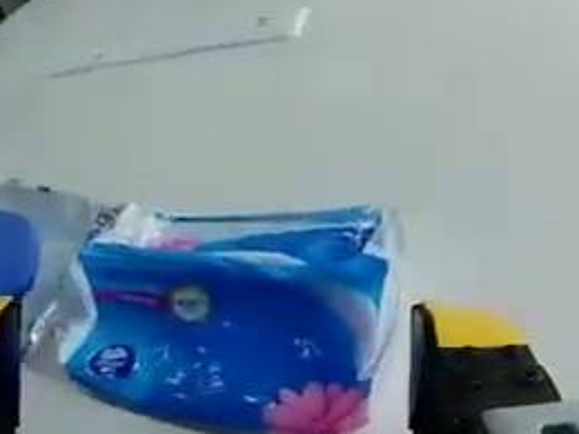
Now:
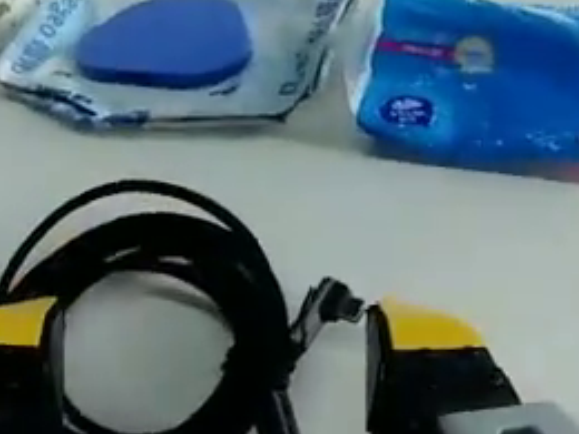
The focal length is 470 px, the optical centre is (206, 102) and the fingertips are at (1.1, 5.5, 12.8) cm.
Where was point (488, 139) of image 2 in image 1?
[178, 396]
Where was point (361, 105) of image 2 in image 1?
[77, 353]
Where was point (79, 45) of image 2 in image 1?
out of view
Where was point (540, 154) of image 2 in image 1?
[232, 420]
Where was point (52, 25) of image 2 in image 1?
out of view
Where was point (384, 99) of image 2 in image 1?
[98, 346]
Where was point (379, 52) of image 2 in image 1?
[100, 300]
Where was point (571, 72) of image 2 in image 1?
[296, 321]
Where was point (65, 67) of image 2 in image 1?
out of view
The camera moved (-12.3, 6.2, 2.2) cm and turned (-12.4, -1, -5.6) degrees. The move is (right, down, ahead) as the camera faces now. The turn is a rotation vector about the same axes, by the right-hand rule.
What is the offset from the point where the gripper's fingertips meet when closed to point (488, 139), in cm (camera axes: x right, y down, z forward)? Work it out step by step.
Same point in image 1: (178, 396)
Lens distortion: too large to triangulate
Depth by eye ≈ 15.1 cm
Right of the camera ≈ 10.4 cm
Down from the camera ≈ 1.4 cm
Offset = (right, down, depth) − fingertips = (10.4, 1.4, 15.1) − (1.1, 5.5, 12.8) = (9.3, -4.1, 2.3) cm
Between the fingers? no
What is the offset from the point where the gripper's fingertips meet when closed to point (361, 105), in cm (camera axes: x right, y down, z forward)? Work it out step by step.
Same point in image 1: (77, 353)
Lens distortion: too large to triangulate
Depth by eye ≈ 17.7 cm
Right of the camera ≈ 6.1 cm
Down from the camera ≈ 0.1 cm
Offset = (right, down, depth) − fingertips = (6.1, 0.1, 17.7) − (1.1, 5.5, 12.8) = (5.0, -5.4, 4.9) cm
Between the fingers? no
